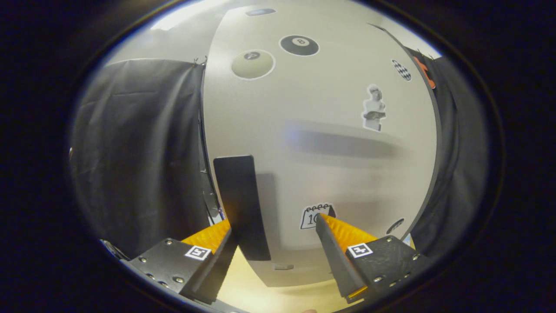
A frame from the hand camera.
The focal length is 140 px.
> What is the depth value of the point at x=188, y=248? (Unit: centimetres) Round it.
That's 6 cm.
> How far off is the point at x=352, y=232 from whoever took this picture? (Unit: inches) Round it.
Somewhere near 4 in.
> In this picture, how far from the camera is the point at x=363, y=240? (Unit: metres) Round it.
0.08 m or so.
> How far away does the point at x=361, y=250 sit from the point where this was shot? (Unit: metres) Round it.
Maybe 0.06 m.
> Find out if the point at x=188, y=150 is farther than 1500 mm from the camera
No.
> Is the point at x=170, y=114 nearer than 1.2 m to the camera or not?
Yes.
